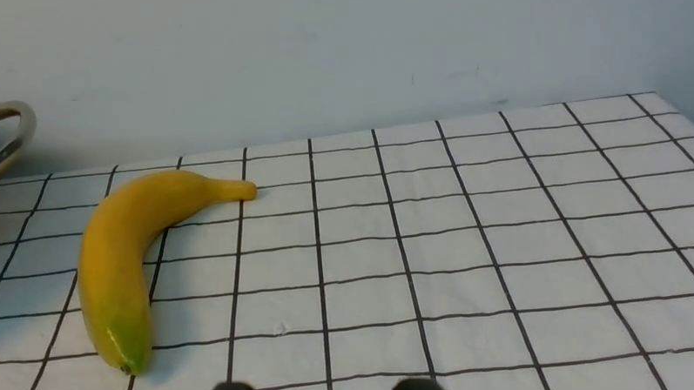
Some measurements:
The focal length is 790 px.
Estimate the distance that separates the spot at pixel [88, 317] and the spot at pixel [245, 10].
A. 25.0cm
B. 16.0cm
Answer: A. 25.0cm
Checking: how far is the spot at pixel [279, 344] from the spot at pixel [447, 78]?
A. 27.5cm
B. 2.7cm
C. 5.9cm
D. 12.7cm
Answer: A. 27.5cm
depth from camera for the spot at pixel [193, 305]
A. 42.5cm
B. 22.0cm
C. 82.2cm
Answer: A. 42.5cm
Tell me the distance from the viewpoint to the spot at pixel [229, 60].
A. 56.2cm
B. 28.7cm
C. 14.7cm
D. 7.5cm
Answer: A. 56.2cm
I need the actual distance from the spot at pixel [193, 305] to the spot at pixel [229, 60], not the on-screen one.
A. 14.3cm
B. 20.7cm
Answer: B. 20.7cm
